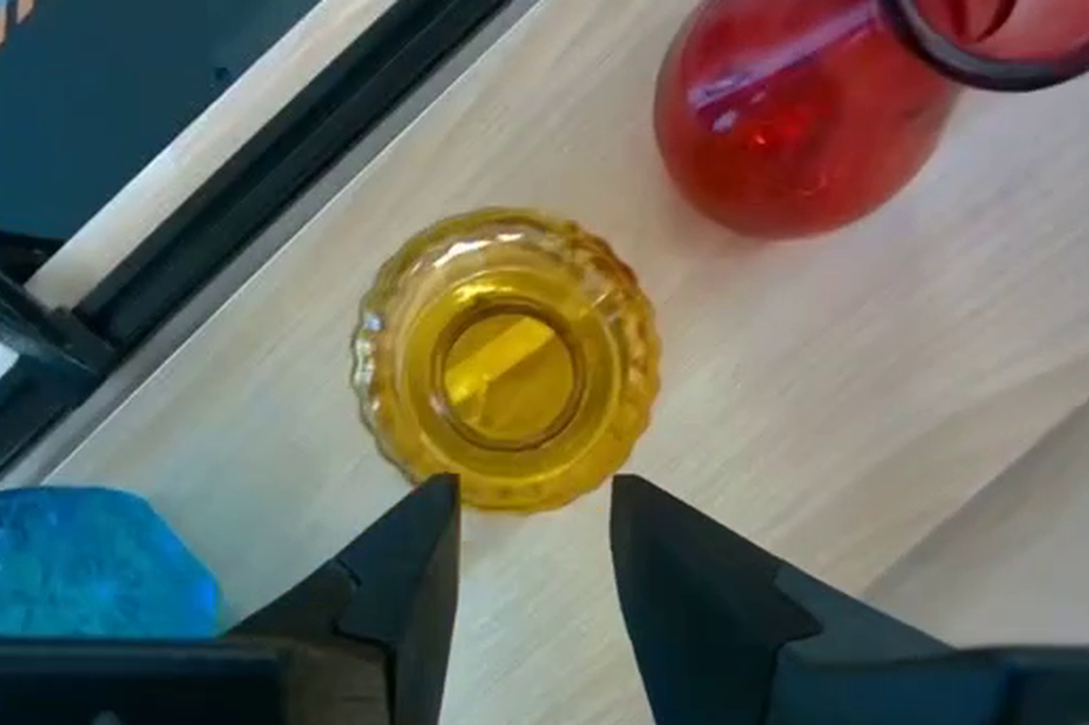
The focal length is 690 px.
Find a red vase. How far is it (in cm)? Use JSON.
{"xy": [808, 85], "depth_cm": 14.0}
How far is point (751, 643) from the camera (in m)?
0.06
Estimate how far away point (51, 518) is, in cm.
15.8
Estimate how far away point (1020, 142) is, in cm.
19.6
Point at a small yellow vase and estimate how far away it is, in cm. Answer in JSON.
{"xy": [508, 347], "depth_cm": 12.5}
